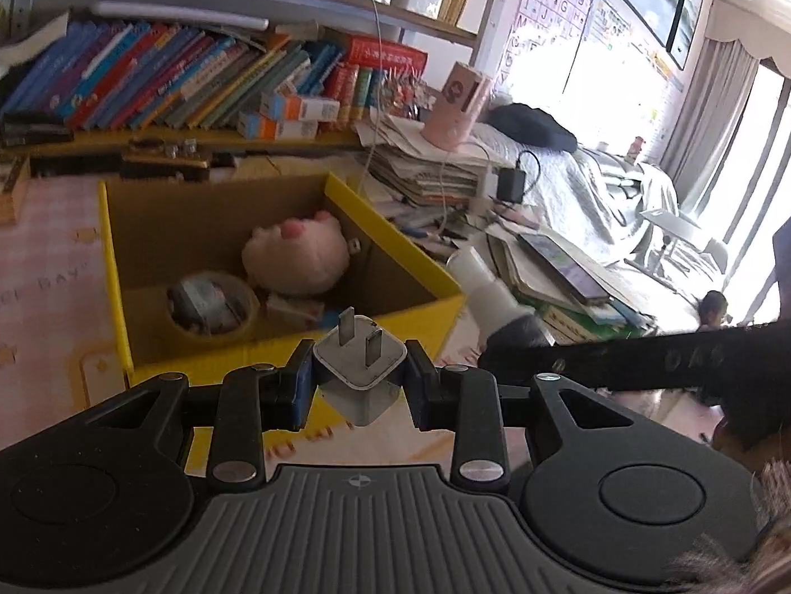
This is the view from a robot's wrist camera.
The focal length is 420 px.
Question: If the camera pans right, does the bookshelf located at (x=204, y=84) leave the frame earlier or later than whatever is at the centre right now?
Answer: Earlier.

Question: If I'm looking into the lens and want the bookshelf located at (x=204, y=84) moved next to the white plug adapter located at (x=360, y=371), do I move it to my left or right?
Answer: Left.

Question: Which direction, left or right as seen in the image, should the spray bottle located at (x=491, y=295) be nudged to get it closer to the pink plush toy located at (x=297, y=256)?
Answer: Left.

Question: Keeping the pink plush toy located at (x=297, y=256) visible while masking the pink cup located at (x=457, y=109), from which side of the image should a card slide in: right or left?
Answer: Right.

